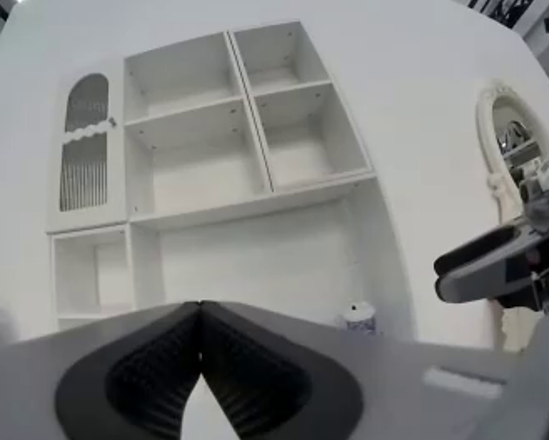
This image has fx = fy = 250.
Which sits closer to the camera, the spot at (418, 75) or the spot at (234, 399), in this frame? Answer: The spot at (234, 399).
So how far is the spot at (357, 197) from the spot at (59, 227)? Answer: 927 mm.
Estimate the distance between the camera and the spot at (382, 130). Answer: 985 mm.
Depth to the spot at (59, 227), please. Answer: 564 mm.
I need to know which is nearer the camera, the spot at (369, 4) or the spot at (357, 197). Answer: The spot at (357, 197).
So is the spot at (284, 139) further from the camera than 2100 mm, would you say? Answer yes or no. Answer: No.
